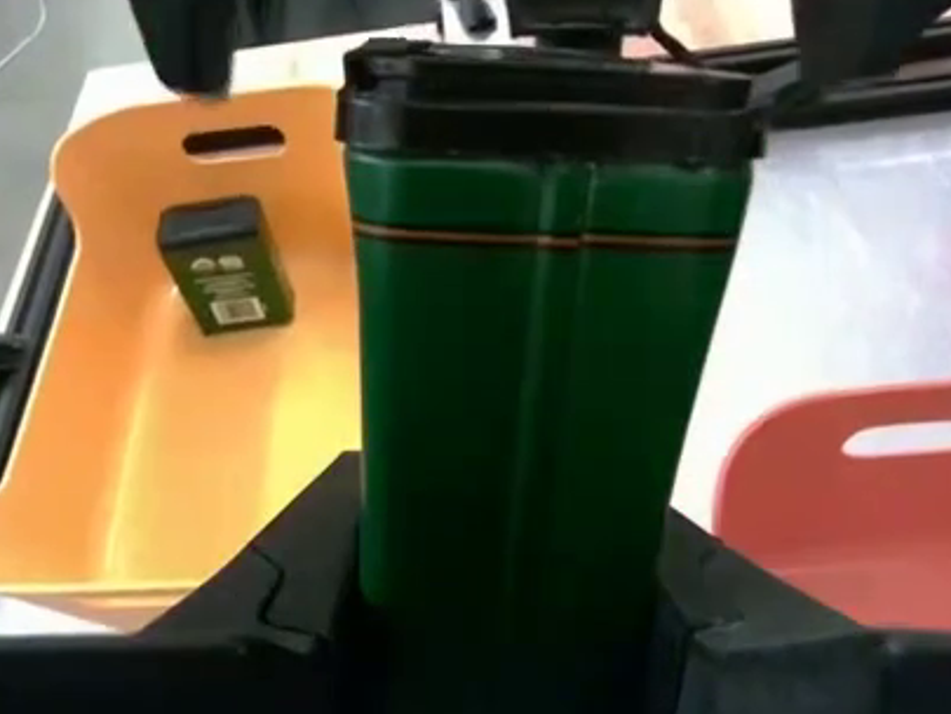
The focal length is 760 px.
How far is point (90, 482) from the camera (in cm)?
41.2
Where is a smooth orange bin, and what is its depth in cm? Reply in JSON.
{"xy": [186, 423], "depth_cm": 44.2}
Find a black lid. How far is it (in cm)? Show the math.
Location: (437, 97)
Edges: (340, 93), (753, 113)
Size in pixels = sqrt((753 - 340)^2 + (113 - 93)^2) = 413 px
Real size ≈ 3.2 cm
Depth = focal length * real size / size in pixels = 760 * 3.2 / 413 = 5.9 cm
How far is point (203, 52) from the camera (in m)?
0.07
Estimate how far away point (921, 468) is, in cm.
29.8
